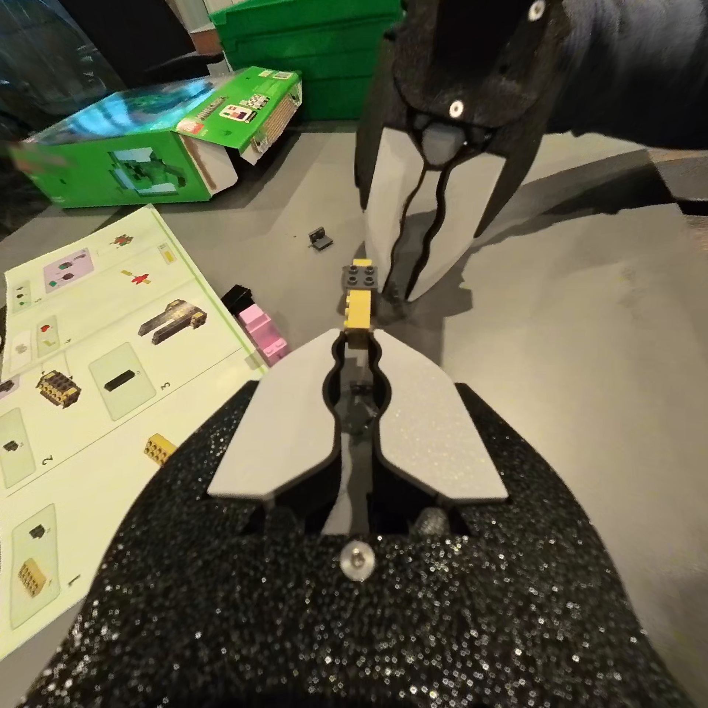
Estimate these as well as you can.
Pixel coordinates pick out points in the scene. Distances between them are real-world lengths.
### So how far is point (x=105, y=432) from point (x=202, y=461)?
183 mm

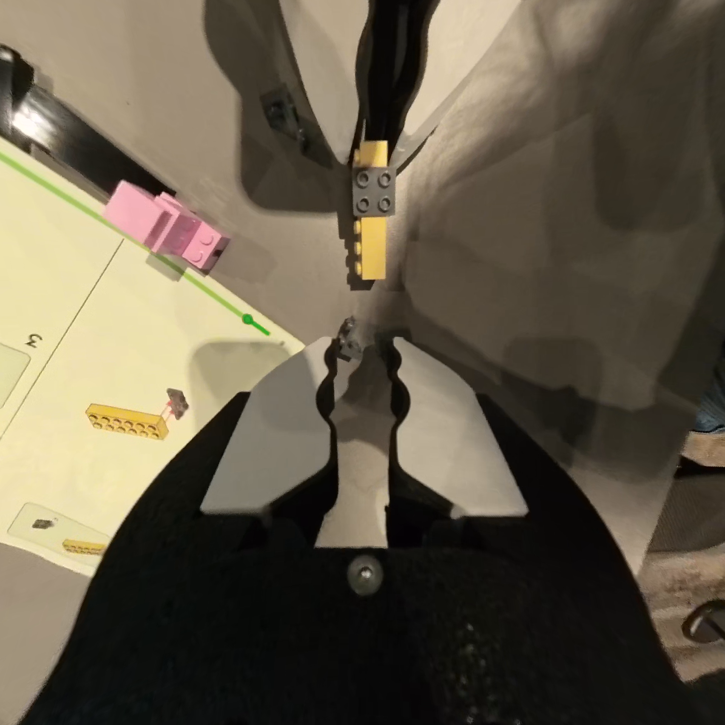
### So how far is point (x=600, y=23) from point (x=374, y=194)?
121 mm

